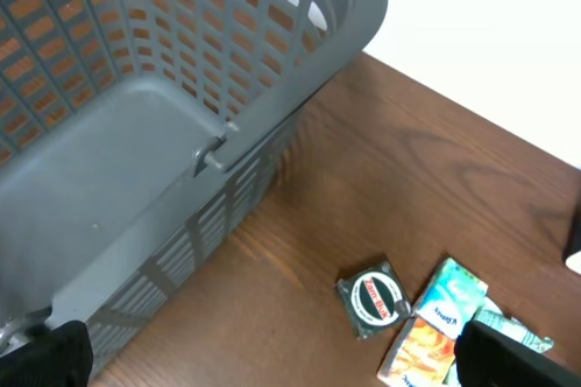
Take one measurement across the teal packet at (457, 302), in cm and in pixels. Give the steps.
Real size ≈ 5.3 cm
Edges: (430, 283), (473, 314)
Size in the image = √((473 - 430)² + (314 - 283)²) = 53 px
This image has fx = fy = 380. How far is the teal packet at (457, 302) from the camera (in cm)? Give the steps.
Distance from the camera = focal length × real size / size in the image = 380 × 5.3 / 53 = 38.0 cm
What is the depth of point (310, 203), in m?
0.460
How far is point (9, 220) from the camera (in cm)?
39.5
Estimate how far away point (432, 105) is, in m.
0.531
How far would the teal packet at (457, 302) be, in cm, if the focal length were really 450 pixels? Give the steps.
Distance from the camera = focal length × real size / size in the image = 450 × 5.3 / 53 = 45.0 cm
